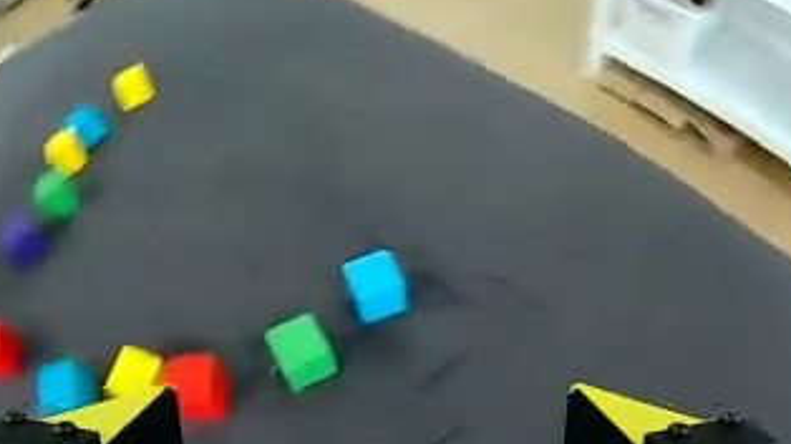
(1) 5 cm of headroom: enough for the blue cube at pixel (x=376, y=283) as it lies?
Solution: yes
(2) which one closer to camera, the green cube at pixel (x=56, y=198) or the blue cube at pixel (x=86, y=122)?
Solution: The green cube is closer to the camera.
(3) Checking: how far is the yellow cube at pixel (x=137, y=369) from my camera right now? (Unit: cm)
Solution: Approximately 29 cm.
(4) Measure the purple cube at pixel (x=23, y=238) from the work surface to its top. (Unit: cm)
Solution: Its top is 3 cm up.
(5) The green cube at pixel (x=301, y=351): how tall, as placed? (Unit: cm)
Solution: It's 3 cm tall.
